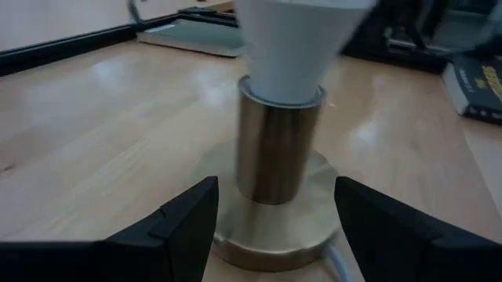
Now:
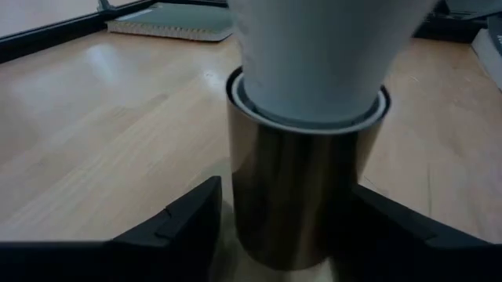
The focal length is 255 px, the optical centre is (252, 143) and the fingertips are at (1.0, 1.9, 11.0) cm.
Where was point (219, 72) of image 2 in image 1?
[233, 83]
